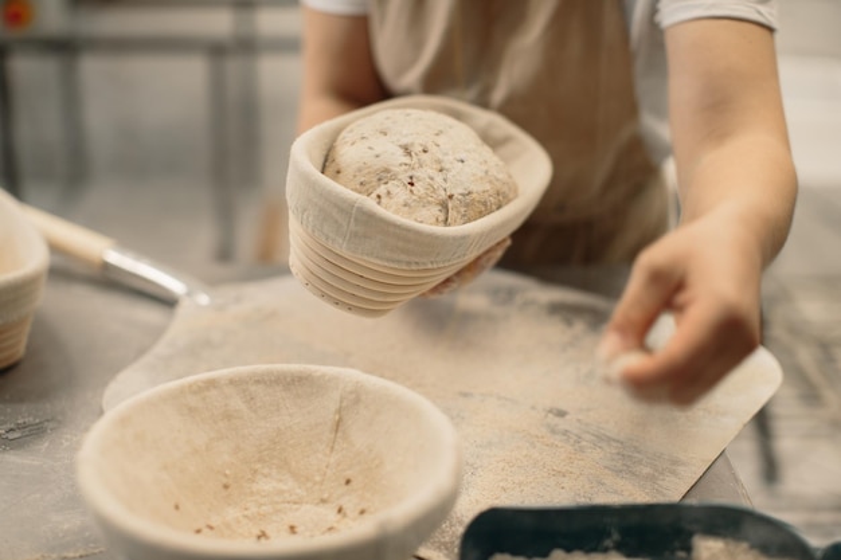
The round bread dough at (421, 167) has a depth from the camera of 1117mm.
